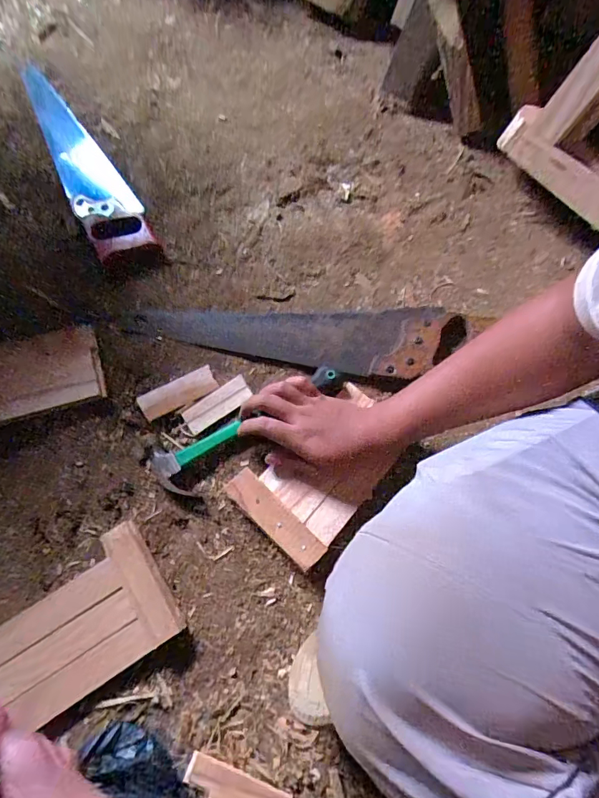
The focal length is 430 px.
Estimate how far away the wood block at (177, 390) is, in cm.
57.6
